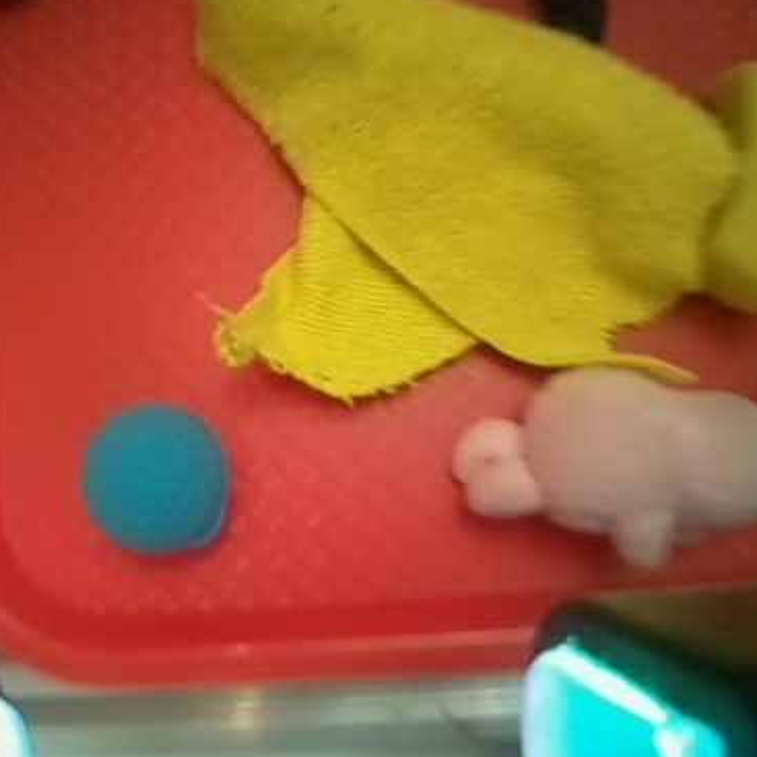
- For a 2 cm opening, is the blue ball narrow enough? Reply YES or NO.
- NO
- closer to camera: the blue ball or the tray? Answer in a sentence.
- In this photo, of the blue ball and the tray, the one closer to the camera is the blue ball.
